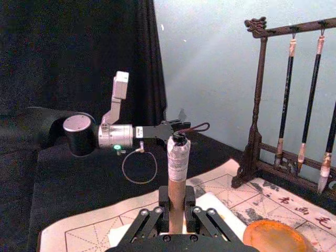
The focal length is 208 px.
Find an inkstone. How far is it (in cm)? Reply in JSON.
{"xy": [272, 237], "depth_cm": 33.2}
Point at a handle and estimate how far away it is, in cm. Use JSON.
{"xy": [178, 174], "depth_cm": 12.9}
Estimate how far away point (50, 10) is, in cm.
83.6
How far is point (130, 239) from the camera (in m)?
0.107
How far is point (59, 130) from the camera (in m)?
0.496
